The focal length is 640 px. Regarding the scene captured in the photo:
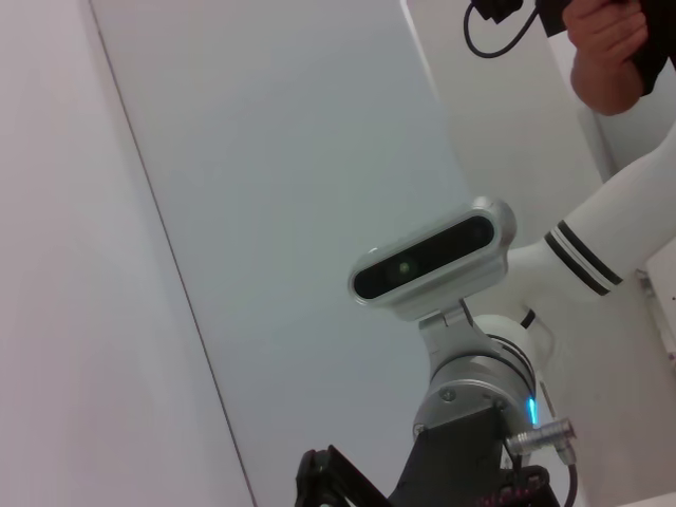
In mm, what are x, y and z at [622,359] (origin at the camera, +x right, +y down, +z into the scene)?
(794, 281, 1769)

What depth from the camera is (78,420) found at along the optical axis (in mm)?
582

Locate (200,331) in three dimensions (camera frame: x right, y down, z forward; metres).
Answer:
(-0.176, 0.100, 0.868)

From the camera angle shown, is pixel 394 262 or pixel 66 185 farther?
pixel 66 185

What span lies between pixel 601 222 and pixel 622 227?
0.049 feet

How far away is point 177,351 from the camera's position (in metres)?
0.796

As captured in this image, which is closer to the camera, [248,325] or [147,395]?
[147,395]

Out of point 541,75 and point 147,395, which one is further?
point 541,75

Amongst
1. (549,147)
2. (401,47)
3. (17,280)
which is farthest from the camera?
(549,147)

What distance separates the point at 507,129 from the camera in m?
1.788

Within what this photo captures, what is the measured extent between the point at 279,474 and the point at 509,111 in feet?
4.272

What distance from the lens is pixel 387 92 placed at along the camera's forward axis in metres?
0.805

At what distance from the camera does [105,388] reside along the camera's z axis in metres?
0.634

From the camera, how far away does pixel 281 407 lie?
0.837 meters

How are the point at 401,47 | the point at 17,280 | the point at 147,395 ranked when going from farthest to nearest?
the point at 401,47
the point at 147,395
the point at 17,280

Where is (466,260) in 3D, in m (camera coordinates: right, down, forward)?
(0.071, 0.002, 0.336)

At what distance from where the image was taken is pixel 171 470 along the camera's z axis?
27.29 inches

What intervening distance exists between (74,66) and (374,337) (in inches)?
19.93

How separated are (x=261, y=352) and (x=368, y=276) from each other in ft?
1.702

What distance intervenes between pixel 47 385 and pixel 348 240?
0.393 meters

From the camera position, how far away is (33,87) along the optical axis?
0.706m

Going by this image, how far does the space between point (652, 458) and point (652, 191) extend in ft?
5.047

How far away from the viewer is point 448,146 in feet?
2.578
